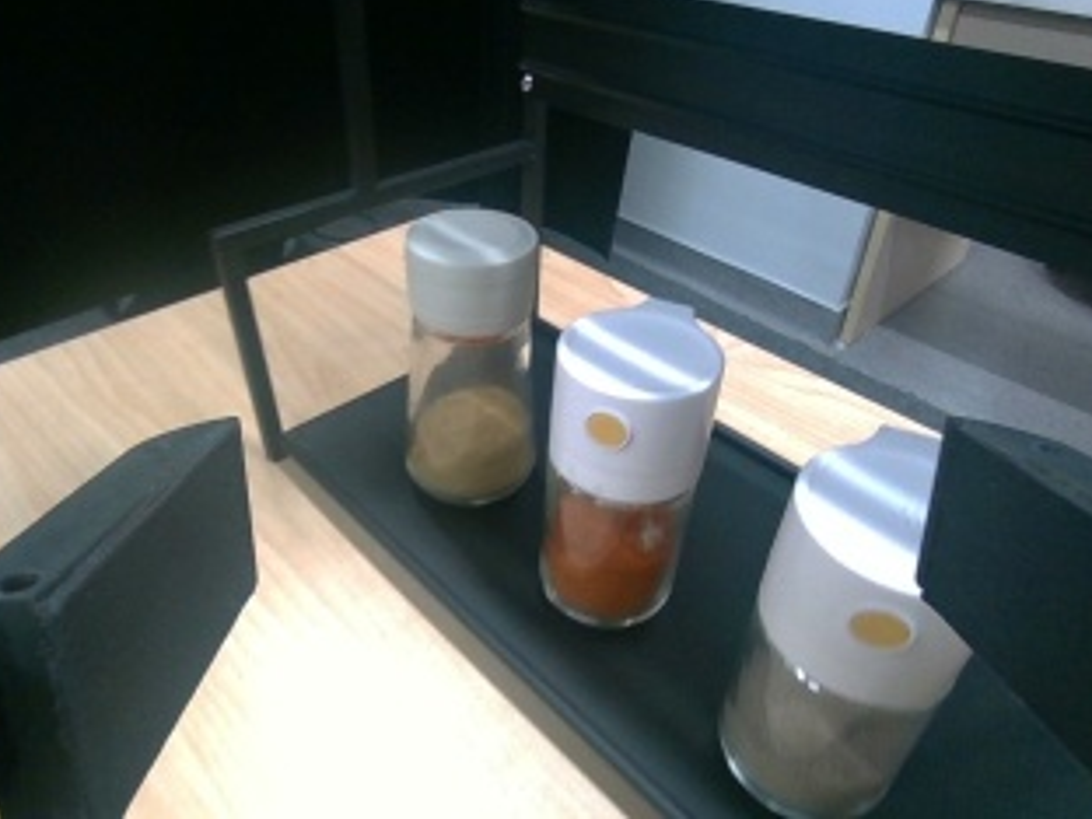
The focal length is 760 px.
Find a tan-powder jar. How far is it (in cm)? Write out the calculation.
Position in the image: (470, 351)
Edges: (474, 211), (474, 505)
Apparent size = 505 - 211 = 294 px
Actual size: about 14.6 cm
Depth = focal length * actual size / apparent size = 760 * 14.6 / 294 = 37.7 cm
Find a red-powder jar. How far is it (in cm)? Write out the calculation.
Position in the image: (621, 470)
Edges: (550, 458), (700, 470)
Apparent size = sqrt((700 - 550)^2 + (470 - 458)^2) = 150 px
Actual size: about 5.6 cm
Depth = focal length * actual size / apparent size = 760 * 5.6 / 150 = 28.4 cm
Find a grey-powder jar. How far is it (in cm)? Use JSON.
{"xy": [838, 649], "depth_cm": 21.4}
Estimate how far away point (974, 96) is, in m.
0.269
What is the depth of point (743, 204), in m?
1.830
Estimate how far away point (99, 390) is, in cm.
50.4
